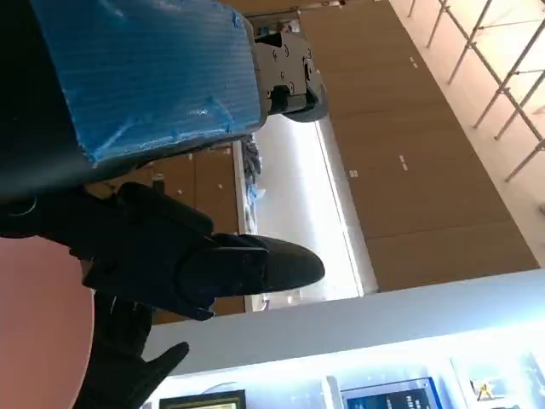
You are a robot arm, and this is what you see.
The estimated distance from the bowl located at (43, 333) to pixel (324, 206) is 212.1 centimetres.
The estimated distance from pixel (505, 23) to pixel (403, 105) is 132.8 centimetres.
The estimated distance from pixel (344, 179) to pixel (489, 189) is 81.9 centimetres.
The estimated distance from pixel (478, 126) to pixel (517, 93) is 38.8 centimetres.
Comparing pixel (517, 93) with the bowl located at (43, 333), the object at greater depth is pixel (517, 93).
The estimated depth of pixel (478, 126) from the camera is 256.0 centimetres.
